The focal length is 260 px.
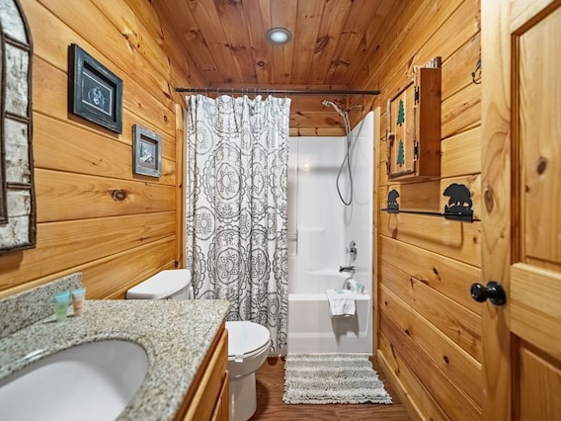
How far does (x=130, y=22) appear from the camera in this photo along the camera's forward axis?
1.39 metres

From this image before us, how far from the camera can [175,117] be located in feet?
6.52

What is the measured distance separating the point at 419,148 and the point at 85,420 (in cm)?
151

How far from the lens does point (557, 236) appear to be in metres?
0.58

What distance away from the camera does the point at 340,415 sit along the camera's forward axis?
152 cm

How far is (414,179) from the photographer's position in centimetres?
140

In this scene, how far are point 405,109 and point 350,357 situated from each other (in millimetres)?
1817

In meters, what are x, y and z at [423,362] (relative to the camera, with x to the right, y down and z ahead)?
(0.75, 0.80, 1.37)

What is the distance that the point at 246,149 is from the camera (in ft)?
6.63

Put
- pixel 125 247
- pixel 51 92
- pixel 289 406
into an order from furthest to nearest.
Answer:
1. pixel 289 406
2. pixel 125 247
3. pixel 51 92

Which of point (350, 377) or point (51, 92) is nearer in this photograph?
point (51, 92)

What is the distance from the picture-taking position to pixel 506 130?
27.6 inches

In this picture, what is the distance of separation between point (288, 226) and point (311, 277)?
1.91 ft

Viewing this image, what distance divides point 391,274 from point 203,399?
1459 mm

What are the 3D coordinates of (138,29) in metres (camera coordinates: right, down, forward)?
(-0.77, -0.99, 1.47)

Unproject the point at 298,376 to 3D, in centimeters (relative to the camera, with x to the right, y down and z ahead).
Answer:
(13, 116, 186)

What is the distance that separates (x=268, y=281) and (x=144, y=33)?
69.9 inches

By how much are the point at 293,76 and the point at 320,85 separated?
330mm

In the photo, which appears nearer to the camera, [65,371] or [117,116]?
[65,371]

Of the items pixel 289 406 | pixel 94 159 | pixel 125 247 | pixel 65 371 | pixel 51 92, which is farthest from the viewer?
pixel 289 406

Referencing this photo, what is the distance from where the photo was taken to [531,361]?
25.5 inches

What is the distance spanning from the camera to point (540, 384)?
2.03ft

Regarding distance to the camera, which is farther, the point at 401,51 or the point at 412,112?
the point at 401,51
